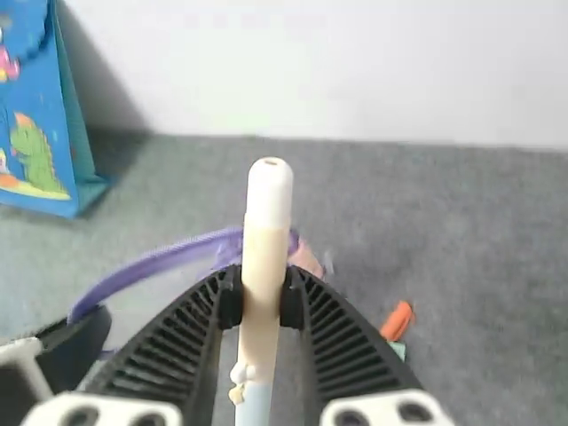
Input: What's the distance to the point at (334,90) from the camera position?
A) 0.221 m B) 0.894 m C) 0.444 m
Output: C
Input: Tell me the distance between the point at (158,171) and the point at (334,90).
A) 0.316 m B) 2.634 m C) 1.299 m D) 0.641 m
Output: A
Input: Could you estimate how far the point at (158,171) is from the camera?
A) 0.619 m B) 1.217 m
Output: A
Input: Estimate how far from the lens the point at (496,348) is.
A) 0.344 m B) 0.166 m C) 0.495 m D) 0.239 m
Output: A
